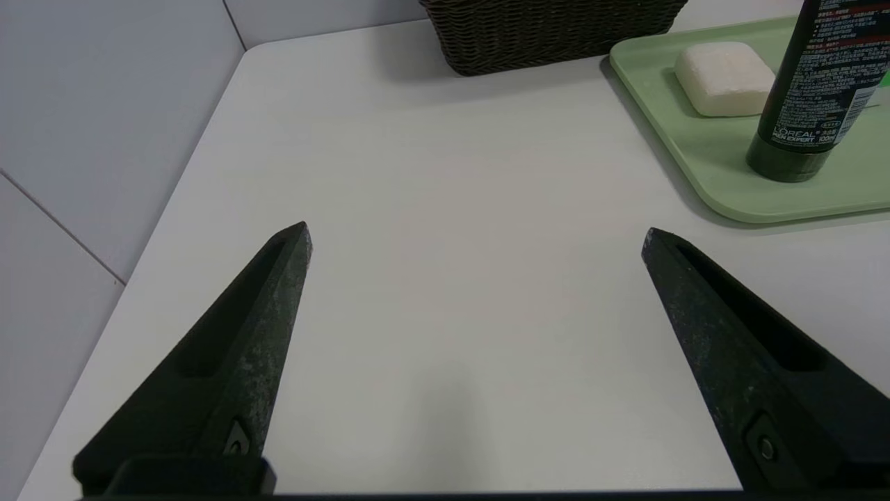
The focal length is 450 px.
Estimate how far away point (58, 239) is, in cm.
28.4
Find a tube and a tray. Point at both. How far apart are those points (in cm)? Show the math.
Tube: pixel (836, 61), depth: about 26.4 cm
Tray: pixel (706, 141), depth: about 35.8 cm
Offset across the image: about 3.3 cm
Depth offset = 35.8 - 26.4 = 9.4 cm
Distance = sqrt(offset across the image^2 + depth offset^2) = sqrt(3.3^2 + 9.4^2) = 10.0 cm
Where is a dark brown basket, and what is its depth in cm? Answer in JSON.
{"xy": [502, 35], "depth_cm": 43.6}
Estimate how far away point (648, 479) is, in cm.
20.7
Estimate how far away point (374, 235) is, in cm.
33.6
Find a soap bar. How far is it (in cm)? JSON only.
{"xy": [724, 75], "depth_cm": 37.1}
